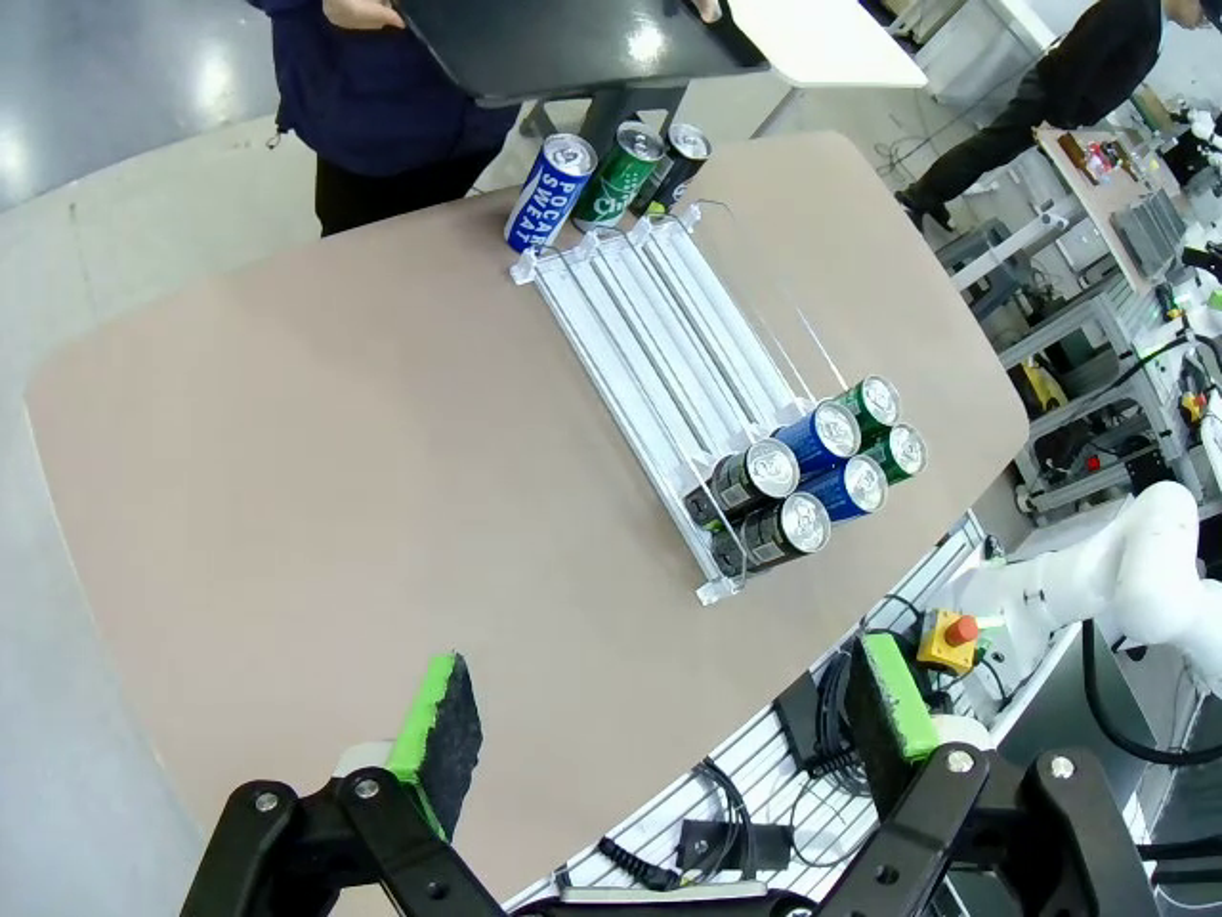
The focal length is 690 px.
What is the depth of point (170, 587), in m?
0.457
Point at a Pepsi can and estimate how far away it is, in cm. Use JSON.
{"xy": [850, 491], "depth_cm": 56.9}
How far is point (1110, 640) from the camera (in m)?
1.877
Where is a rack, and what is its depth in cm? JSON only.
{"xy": [694, 377], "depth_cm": 71.0}
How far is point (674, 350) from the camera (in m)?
0.711
